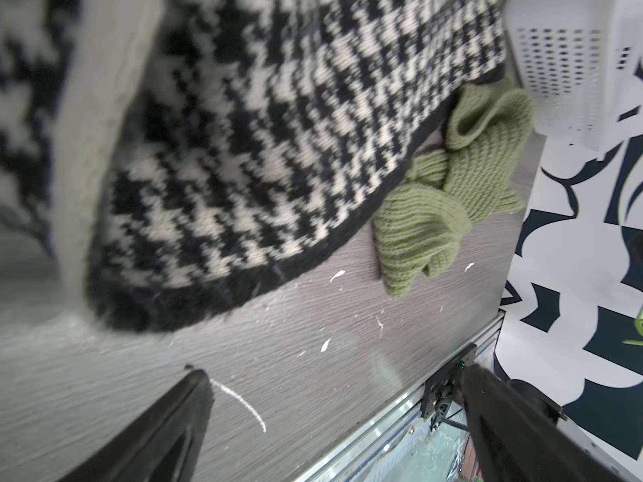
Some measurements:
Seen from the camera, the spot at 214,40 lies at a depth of 0.084 metres.
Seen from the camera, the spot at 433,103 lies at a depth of 0.225 metres.
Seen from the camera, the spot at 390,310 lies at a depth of 0.295 metres.
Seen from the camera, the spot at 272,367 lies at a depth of 0.200 metres.
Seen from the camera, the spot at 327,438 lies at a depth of 0.277 metres.
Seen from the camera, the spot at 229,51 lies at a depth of 0.086 metres.
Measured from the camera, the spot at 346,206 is 0.162 metres away.
